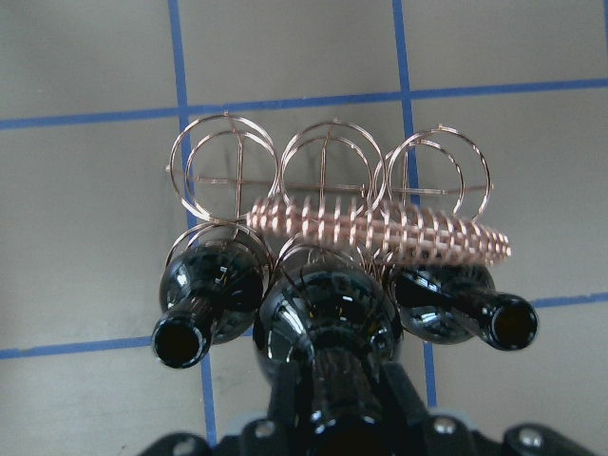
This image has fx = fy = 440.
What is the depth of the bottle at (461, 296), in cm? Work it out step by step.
Real size ≈ 5.0 cm
Edge pixels: (457, 342), (465, 266)
Apparent size = √((465 − 457)² + (342 − 266)²) = 76 px
Distance = focal length × real size ÷ apparent size = 440 × 5.0 ÷ 76 = 28.9 cm
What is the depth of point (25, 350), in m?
0.458
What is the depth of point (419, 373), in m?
0.479
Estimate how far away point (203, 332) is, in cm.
21.3
